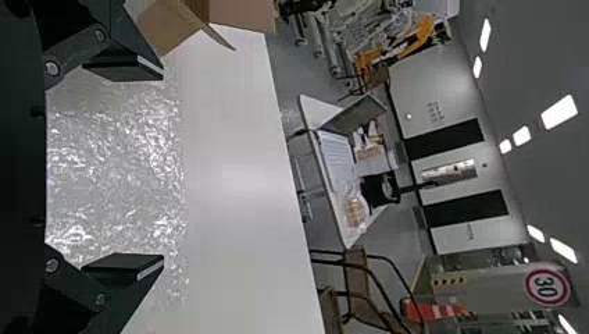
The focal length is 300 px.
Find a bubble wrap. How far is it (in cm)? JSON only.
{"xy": [115, 185], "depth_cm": 29.0}
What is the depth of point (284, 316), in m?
0.469
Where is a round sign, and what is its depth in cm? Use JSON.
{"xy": [546, 283], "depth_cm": 375.7}
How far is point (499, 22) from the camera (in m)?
5.570
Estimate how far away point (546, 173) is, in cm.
555.1
